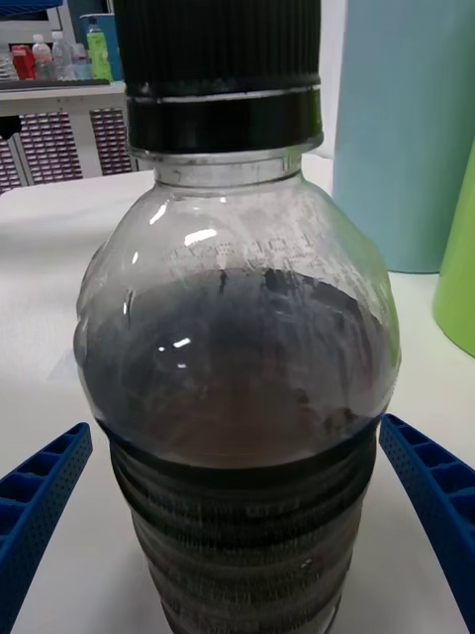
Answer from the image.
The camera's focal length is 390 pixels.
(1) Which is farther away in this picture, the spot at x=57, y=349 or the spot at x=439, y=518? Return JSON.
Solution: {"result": "spot at x=57, y=349"}
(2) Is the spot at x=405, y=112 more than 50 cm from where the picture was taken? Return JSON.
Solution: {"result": false}
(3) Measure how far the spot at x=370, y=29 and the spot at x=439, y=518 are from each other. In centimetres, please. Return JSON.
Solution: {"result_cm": 33.6}
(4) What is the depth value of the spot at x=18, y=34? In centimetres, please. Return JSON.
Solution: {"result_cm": 291.6}
